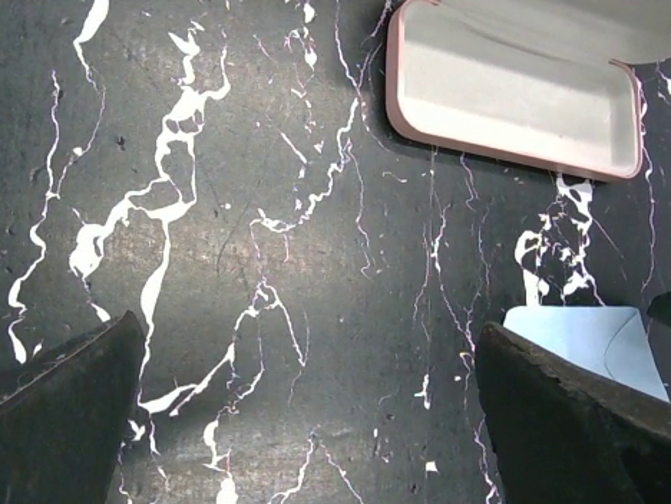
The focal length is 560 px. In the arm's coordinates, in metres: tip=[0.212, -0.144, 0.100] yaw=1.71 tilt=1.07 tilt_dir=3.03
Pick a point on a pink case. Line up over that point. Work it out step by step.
Pink case: at (534, 10)
Spot straight below the gripper: (220, 337)
Gap right in the image ≈ 0.144 m
Gap up in the image ≈ 0.163 m
Image right, in the arm's axes = (cos(yaw), sin(yaw)) = (cos(1.71), sin(1.71)) = (-0.139, 0.990)
Image up, in the arm's axes = (-sin(yaw), cos(yaw)) = (-0.990, -0.139)
Move = gap right × image right + gap up × image up = 0.144 × (-0.139, 0.990) + 0.163 × (-0.990, -0.139) = (-0.181, 0.120) m
Target = tip + move = (0.212, -0.144) + (-0.181, 0.120) = (0.031, -0.024) m
Distance to move = √((-0.181)² + 0.120²) = 0.217 m
Lined up before moving (within 0.02 m)? 0.217 ≥ 0.02, so no
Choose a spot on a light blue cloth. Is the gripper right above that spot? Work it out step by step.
Light blue cloth: at (601, 338)
Spot straight below the gripper: (220, 337)
Gap right in the image ≈ 0.214 m
Gap up in the image ≈ 0.002 m
Image right, in the arm's axes = (cos(yaw), sin(yaw)) = (cos(1.71), sin(1.71)) = (-0.139, 0.990)
Image up, in the arm's axes = (-sin(yaw), cos(yaw)) = (-0.990, -0.139)
Move = gap right × image right + gap up × image up = 0.214 × (-0.139, 0.990) + 0.002 × (-0.990, -0.139) = (-0.032, 0.212) m
Target = tip + move = (0.212, -0.144) + (-0.032, 0.212) = (0.180, 0.068) m
Distance to move = √((-0.032)² + 0.212²) = 0.214 m
Lined up (within 0.02 m)? 0.214 ≥ 0.02, so no
